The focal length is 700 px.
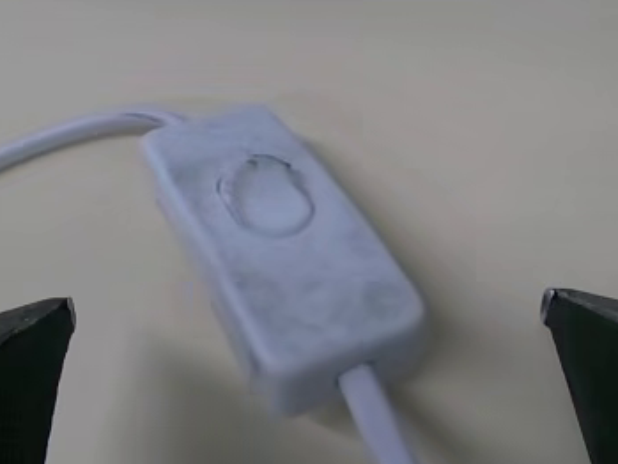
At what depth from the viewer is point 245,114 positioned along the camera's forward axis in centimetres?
13.0

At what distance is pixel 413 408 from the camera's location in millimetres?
113

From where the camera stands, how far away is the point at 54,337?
90 millimetres

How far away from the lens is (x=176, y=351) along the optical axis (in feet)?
0.408

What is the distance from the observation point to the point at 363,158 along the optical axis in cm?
14.1

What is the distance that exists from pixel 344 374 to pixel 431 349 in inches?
0.89

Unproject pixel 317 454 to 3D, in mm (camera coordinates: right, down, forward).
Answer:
(1, 36, 112)

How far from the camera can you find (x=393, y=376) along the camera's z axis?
0.351 ft

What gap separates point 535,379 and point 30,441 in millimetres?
74

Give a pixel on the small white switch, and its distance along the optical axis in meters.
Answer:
(284, 254), 0.109 meters

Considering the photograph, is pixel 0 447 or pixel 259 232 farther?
pixel 259 232

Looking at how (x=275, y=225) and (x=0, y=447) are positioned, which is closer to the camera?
(x=0, y=447)

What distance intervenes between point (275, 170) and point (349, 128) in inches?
1.20

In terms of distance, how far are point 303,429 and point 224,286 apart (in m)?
0.029

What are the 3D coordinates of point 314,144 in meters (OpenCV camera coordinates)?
(0.001, -0.018, 0.144)

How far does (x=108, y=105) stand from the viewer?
158 millimetres

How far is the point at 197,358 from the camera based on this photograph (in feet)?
0.405
